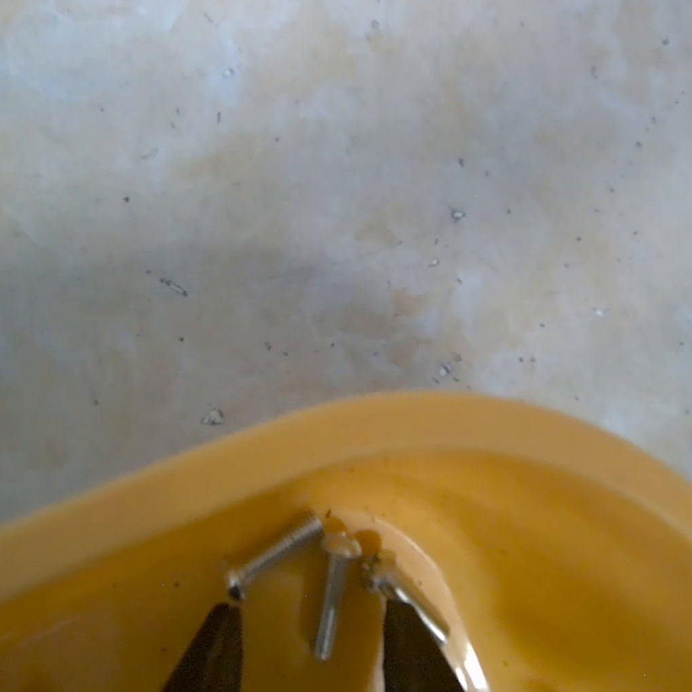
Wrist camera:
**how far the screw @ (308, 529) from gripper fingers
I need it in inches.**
0.7 inches

